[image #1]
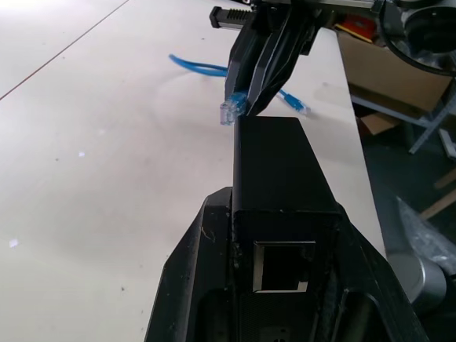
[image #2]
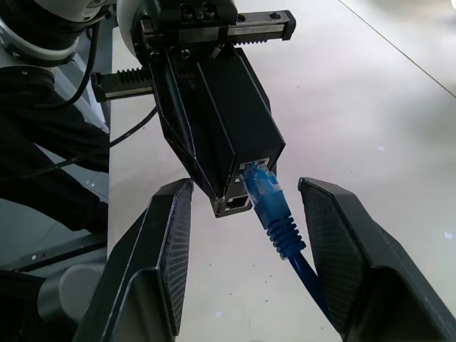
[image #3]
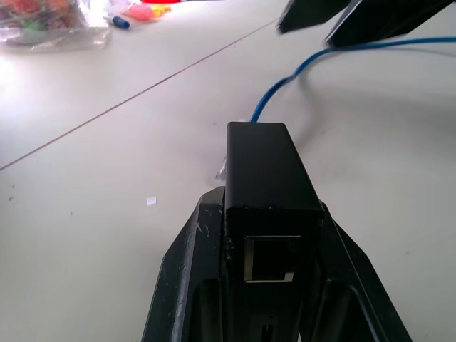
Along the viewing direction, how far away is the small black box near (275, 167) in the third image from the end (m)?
0.078 m
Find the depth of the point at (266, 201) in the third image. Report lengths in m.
0.063 m
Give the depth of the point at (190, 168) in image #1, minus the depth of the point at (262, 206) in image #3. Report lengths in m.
0.232 m
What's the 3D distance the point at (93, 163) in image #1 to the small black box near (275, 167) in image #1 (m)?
0.236 m
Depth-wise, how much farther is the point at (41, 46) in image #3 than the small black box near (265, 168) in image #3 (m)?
0.290 m
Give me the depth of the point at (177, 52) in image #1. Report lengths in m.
0.443 m
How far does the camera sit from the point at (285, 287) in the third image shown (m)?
0.067 m
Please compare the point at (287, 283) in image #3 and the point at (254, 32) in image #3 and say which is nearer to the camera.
the point at (287, 283) in image #3
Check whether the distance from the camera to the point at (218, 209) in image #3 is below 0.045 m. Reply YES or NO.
NO
